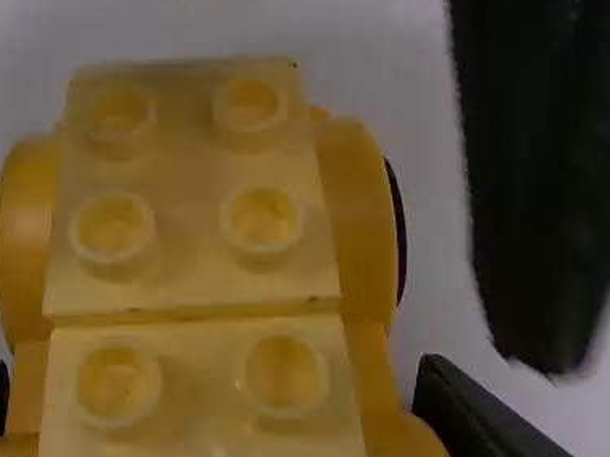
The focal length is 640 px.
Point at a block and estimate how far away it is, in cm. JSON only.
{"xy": [212, 431], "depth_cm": 5.7}
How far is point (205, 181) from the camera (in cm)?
7.1
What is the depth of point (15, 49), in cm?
15.0
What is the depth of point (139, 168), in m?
0.072
